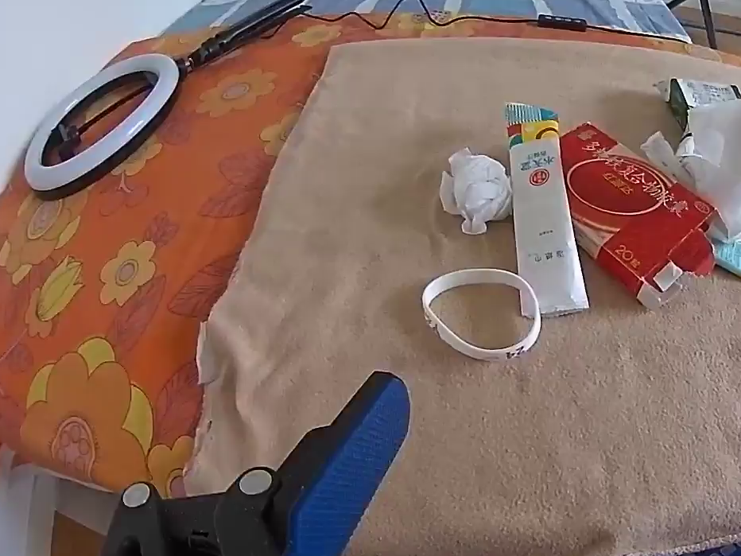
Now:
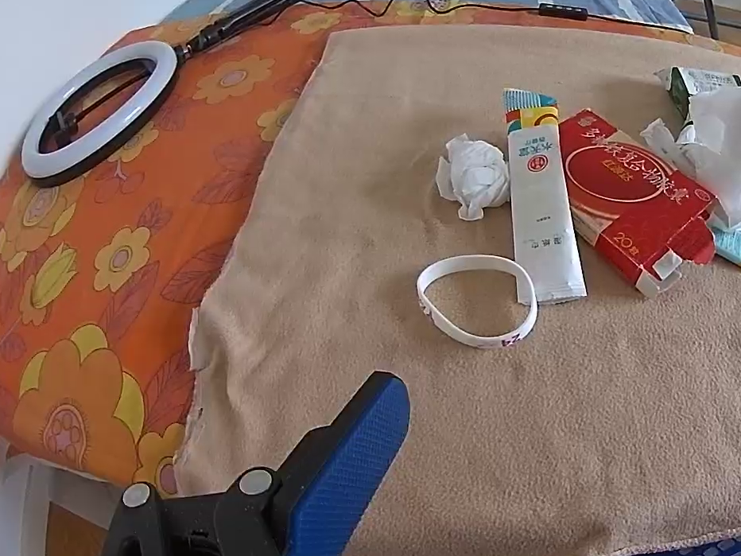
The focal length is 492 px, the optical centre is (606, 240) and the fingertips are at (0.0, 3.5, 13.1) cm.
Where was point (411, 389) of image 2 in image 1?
[413, 392]
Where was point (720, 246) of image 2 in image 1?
[720, 258]
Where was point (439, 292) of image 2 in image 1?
[444, 305]
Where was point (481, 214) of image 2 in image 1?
[484, 228]
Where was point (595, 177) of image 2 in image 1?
[595, 190]
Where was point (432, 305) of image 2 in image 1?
[438, 319]
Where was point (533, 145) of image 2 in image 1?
[535, 159]
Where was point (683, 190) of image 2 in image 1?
[683, 202]
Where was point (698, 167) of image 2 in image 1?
[697, 179]
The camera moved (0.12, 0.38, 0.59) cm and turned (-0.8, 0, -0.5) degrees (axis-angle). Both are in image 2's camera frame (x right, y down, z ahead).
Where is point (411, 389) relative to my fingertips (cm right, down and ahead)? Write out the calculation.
Match in image 1: (413, 392)
Lens distortion: too large to triangulate
Depth by eye ≈ 23.6 cm
Right of the camera ≈ -10.3 cm
Down from the camera ≈ 7.8 cm
From the fingertips = (right, down, depth) - fingertips = (-10.3, 7.8, 23.6) - (0.0, 3.5, 13.1) = (-10.3, 4.3, 10.5) cm
Between the fingers? no
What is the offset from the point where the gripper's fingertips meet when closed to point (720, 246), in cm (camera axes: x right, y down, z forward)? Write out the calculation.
Match in image 1: (720, 258)
Lens distortion: small
Without the rotation = (720, 258) rotated by (0.8, 0, 0.5) degrees = (720, 252)
Disparity in y = 252 - 246 = 6 px, too small to triangulate
Depth by eye ≈ 34.5 cm
Right of the camera ≈ 8.2 cm
Down from the camera ≈ 0.4 cm
From the fingertips = (right, down, depth) - fingertips = (8.2, 0.4, 34.5) - (0.0, 3.5, 13.1) = (8.2, -3.1, 21.4) cm
Between the fingers? no
